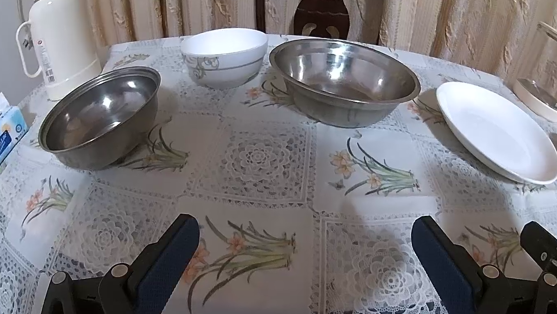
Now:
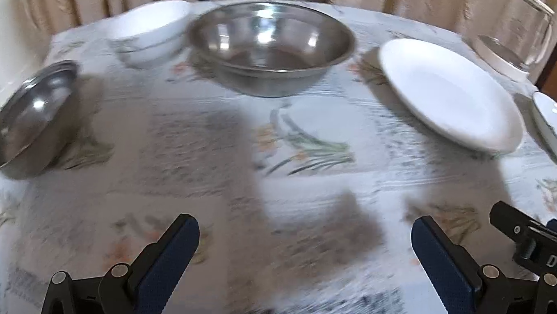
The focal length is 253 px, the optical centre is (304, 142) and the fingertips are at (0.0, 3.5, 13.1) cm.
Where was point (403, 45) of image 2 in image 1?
[455, 87]
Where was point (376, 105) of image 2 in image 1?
[434, 140]
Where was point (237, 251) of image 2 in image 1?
[320, 258]
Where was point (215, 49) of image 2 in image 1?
[292, 79]
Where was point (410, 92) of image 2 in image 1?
[462, 131]
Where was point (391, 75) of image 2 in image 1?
[448, 114]
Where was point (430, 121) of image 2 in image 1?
[482, 155]
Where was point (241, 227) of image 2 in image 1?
[324, 237]
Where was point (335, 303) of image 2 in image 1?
[405, 307]
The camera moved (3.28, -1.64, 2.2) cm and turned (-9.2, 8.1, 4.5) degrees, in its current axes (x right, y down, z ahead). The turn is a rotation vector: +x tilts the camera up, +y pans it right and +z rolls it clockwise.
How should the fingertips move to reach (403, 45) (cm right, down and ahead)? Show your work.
Same point in image 1: (455, 87)
Lens distortion: too large to triangulate
Estimated depth ≈ 29.8 cm
Right of the camera ≈ 13.1 cm
Down from the camera ≈ -12.9 cm
From the fingertips = (right, down, depth) - fingertips = (13.1, -12.9, 29.8) - (0.0, 3.5, 13.1) = (13.1, -16.4, 16.7) cm
Between the fingers? no
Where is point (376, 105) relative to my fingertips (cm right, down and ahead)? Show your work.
Same point in image 1: (434, 140)
Lens distortion: too large to triangulate
Estimated depth ≈ 24.7 cm
Right of the camera ≈ 7.3 cm
Down from the camera ≈ -3.8 cm
From the fingertips = (right, down, depth) - fingertips = (7.3, -3.8, 24.7) - (0.0, 3.5, 13.1) = (7.3, -7.3, 11.6) cm
Between the fingers? no
